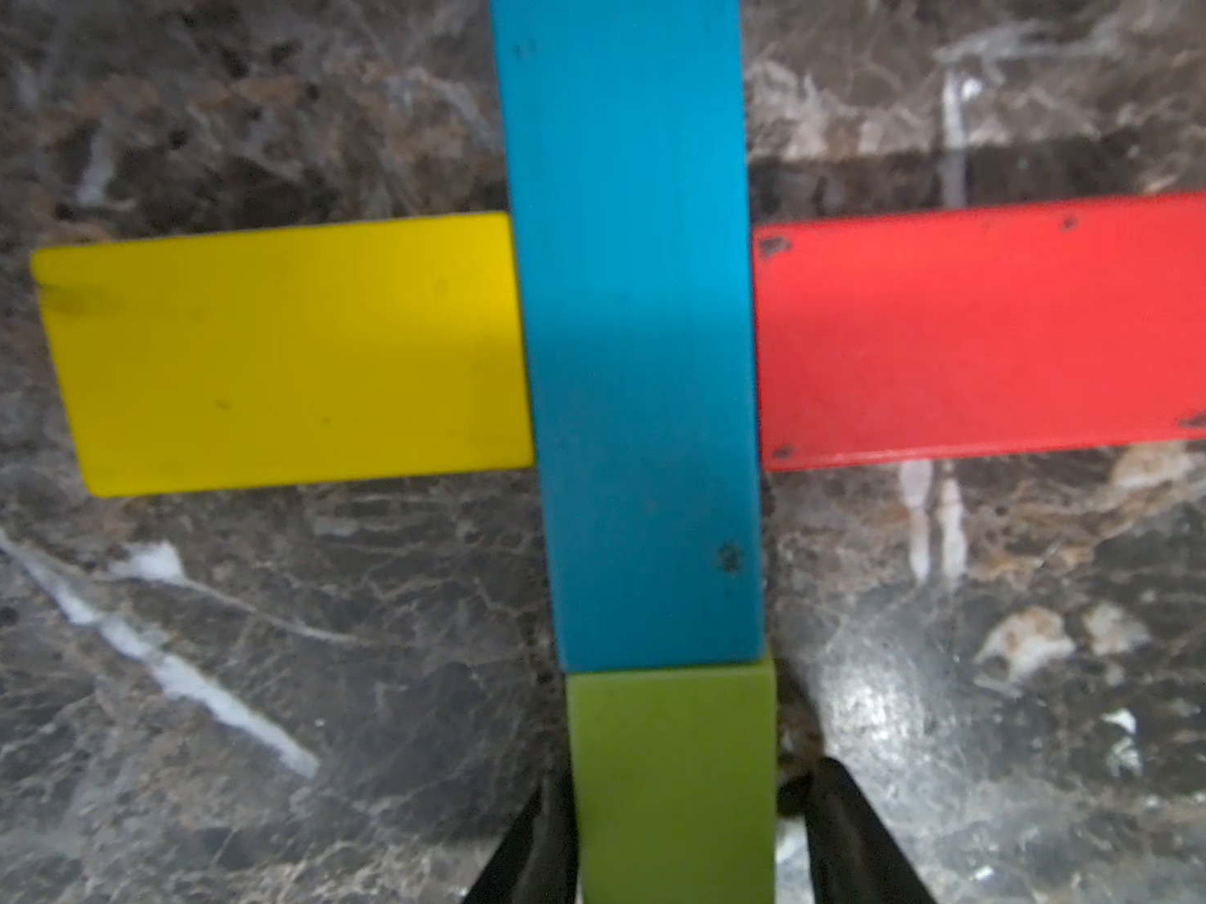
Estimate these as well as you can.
1. Need depth of the yellow block at x=281, y=354 from the camera.
0.07 m
2. What's the overall length of the yellow block at x=281, y=354?
0.06 m
3. How far is it from the green block at x=673, y=845 over to the yellow block at x=281, y=354?
0.08 m
4. Estimate how far from the lens the red block at x=989, y=331 is.
0.07 m
5. From the camera, how far is the green block at x=673, y=845?
0.08 m
